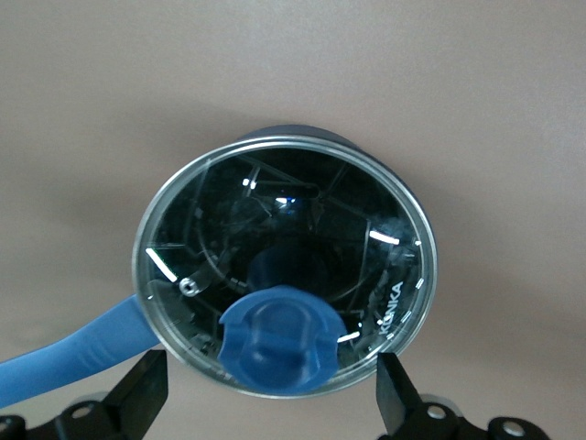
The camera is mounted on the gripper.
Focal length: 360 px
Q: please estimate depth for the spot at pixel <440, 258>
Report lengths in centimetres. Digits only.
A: 29.4
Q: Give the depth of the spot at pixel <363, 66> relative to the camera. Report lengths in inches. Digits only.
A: 9.4
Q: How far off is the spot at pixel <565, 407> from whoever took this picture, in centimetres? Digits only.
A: 36.2
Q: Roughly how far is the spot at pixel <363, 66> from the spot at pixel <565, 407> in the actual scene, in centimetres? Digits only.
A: 39.4
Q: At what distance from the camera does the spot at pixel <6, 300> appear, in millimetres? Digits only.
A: 312
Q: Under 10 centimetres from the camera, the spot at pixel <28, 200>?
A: no
